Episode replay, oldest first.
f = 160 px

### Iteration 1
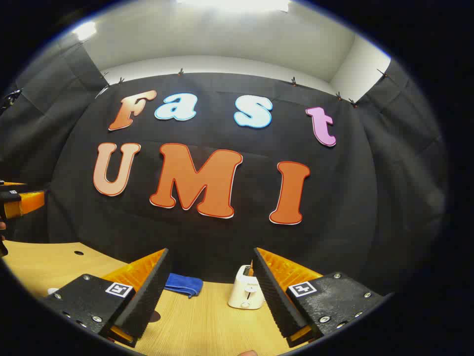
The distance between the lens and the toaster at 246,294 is 0.356 metres.

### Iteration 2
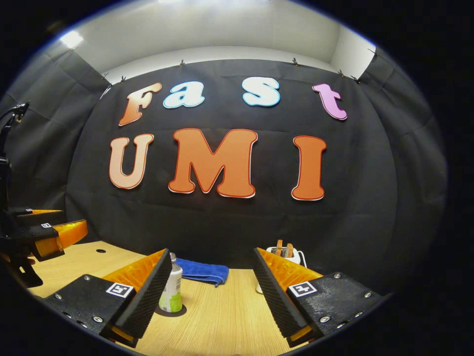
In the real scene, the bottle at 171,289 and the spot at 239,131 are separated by 0.646 metres, point to point.
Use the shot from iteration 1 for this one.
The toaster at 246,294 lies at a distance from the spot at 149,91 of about 1.284 metres.
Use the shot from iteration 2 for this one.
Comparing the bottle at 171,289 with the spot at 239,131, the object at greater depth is the spot at 239,131.
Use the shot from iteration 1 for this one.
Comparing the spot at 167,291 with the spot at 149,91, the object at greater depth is the spot at 149,91.
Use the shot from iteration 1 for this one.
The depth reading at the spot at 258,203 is 0.604 metres.
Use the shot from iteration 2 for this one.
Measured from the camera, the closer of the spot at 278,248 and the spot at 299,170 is the spot at 278,248.
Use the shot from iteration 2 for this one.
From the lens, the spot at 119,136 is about 0.657 metres away.
